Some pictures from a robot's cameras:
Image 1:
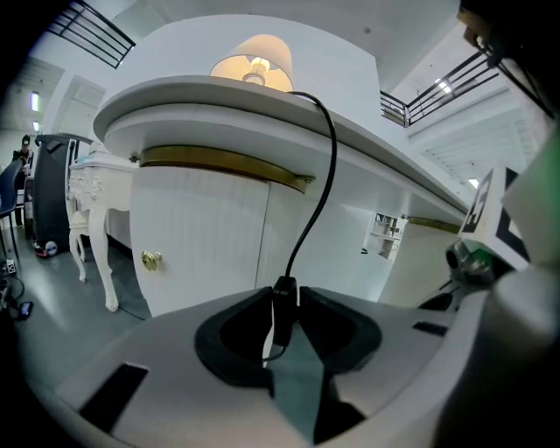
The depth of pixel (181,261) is 13.6 centimeters.
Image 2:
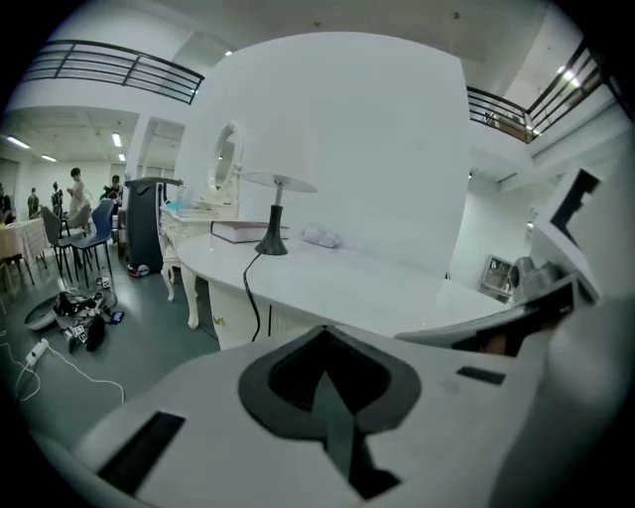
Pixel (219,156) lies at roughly 118.0 centimeters from the camera.
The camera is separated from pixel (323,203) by 74.6 centimeters.
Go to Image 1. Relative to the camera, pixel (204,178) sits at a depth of 13.0 centimeters.
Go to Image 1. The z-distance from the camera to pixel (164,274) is 13.3 centimeters.
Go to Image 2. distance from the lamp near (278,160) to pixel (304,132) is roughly 23.1 centimeters
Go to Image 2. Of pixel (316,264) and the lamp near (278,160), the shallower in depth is pixel (316,264).
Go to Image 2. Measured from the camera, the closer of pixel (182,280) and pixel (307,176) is pixel (307,176).
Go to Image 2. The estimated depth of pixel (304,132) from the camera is 73.1 centimeters.
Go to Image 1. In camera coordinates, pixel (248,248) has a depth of 17.0 centimeters.
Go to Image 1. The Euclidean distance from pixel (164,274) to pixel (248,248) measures 12.2 centimeters.
